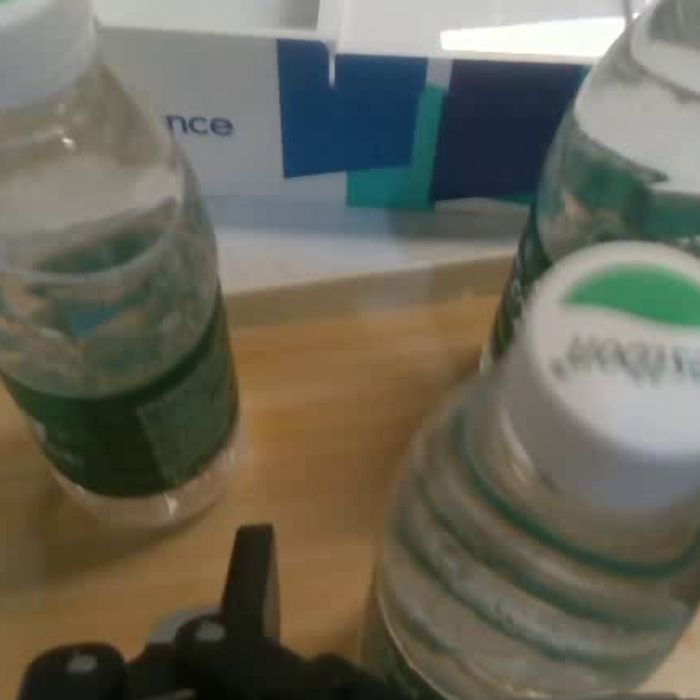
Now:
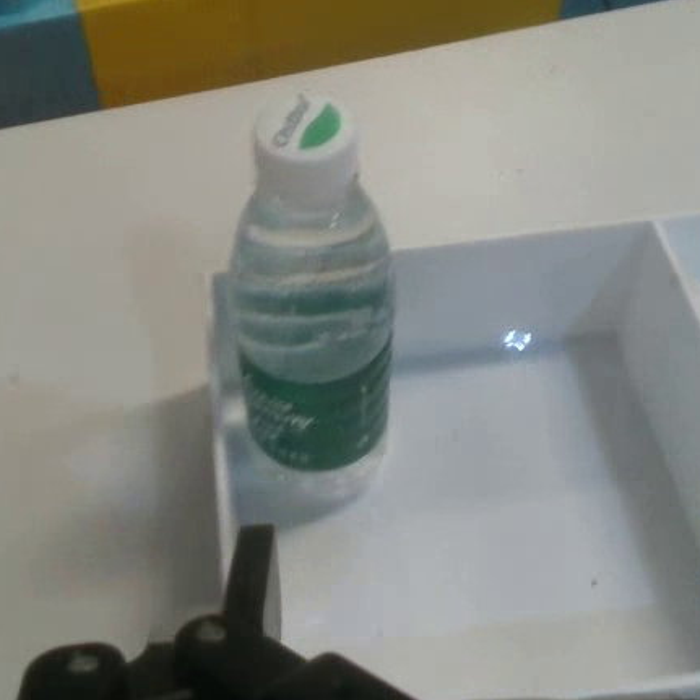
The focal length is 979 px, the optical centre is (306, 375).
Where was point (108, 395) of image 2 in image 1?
out of view
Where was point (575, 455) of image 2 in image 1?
out of view
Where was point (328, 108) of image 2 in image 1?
out of view
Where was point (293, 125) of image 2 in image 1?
out of view
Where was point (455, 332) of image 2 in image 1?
out of view
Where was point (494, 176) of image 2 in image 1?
out of view
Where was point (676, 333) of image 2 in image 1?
out of view
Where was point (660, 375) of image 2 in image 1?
out of view
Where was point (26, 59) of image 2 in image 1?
out of view
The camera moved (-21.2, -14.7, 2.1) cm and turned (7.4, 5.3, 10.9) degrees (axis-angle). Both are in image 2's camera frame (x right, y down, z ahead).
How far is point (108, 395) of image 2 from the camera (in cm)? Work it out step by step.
In image 1: out of view, so can't triangulate
Depth by eye ≈ 46.6 cm
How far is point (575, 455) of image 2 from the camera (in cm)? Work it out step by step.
In image 1: out of view, so can't triangulate
Depth by eye ≈ 43.6 cm
